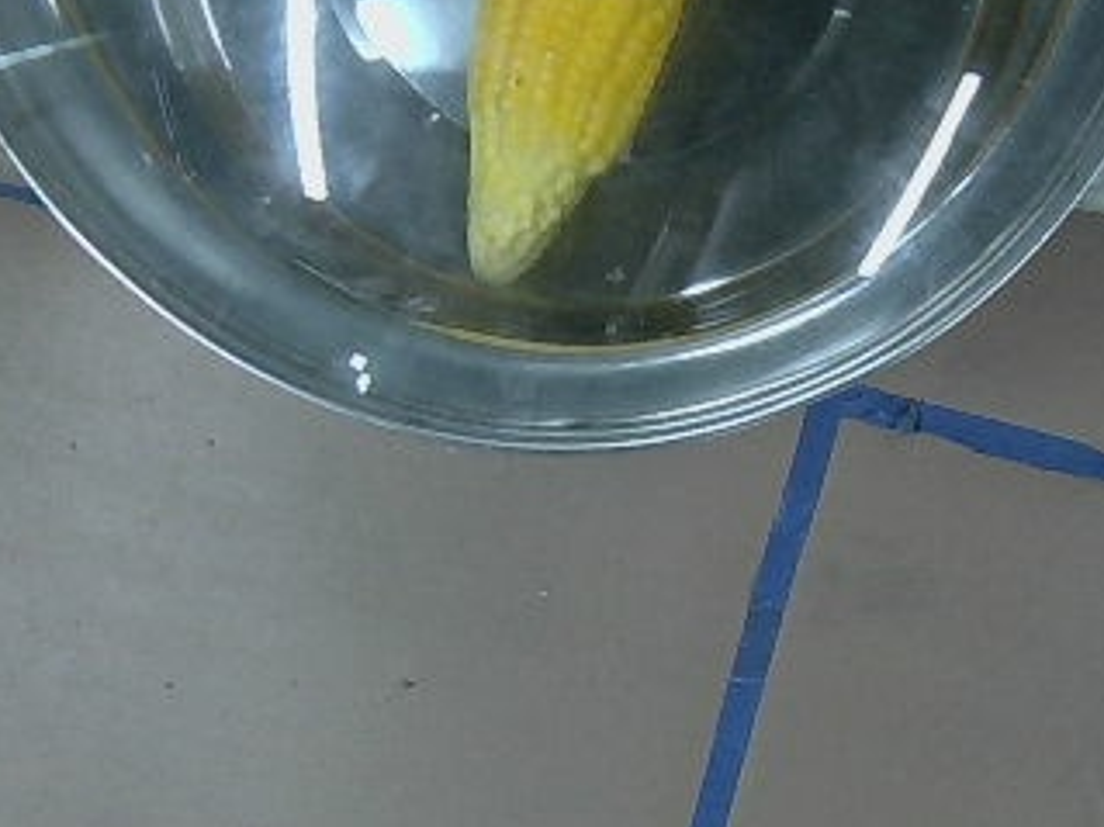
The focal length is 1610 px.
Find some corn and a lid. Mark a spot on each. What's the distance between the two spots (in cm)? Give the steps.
Corn: pixel (569, 46), depth ≈ 33.6 cm
Lid: pixel (659, 192), depth ≈ 39.6 cm
Offset across the image ≈ 2.3 cm
Depth offset = 39.6 − 33.6 = 6.0 cm
Total distance = √(offset across the image² + depth offset²) = √(2.3² + 6.0²) = 6.4 cm
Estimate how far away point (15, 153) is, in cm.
29.8
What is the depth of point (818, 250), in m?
0.388
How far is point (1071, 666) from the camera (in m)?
0.460
